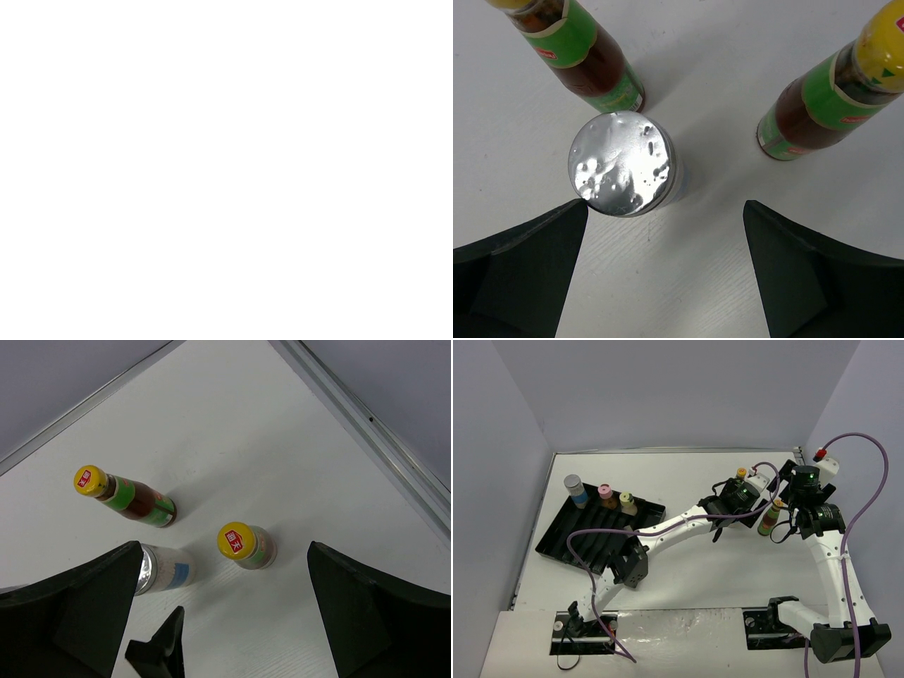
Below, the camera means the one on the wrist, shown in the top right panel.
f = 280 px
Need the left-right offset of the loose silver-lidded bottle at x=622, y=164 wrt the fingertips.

left 2.2 cm

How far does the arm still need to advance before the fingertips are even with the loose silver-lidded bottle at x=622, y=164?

around 1.3 cm

